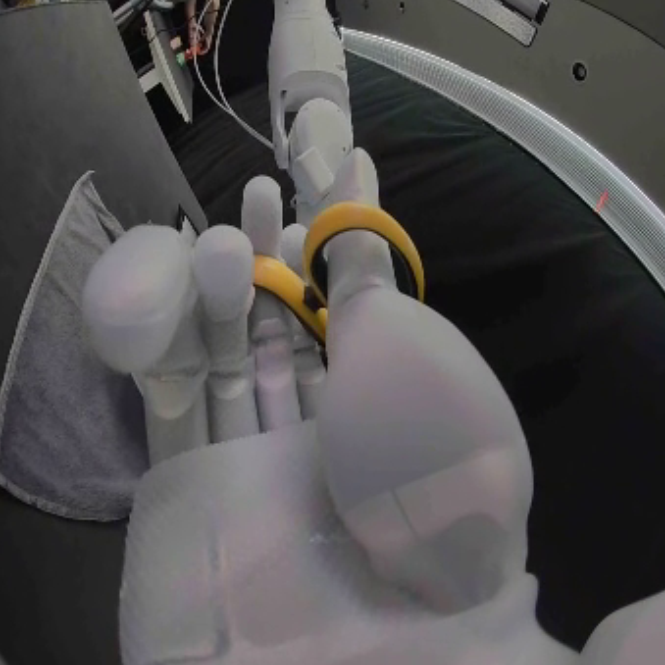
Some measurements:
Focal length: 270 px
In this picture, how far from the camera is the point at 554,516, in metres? Close to 0.542 metres.
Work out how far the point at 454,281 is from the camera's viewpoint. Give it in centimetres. It's roughly 94.1 centimetres from the lens.
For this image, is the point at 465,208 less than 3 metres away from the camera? Yes
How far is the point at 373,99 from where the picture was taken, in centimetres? Looks like 160.7 centimetres.
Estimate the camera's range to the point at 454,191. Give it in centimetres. Approximately 112.2 centimetres.
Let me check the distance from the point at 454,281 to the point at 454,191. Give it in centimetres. approx 45.0 centimetres
